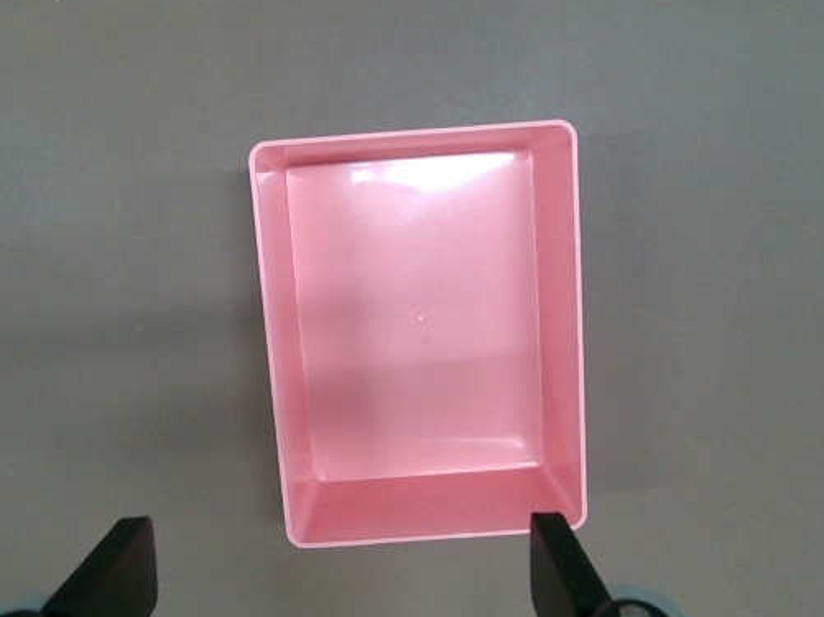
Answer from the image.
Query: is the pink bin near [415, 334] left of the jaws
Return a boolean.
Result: False
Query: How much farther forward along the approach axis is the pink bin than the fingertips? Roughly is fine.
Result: 42 centimetres.
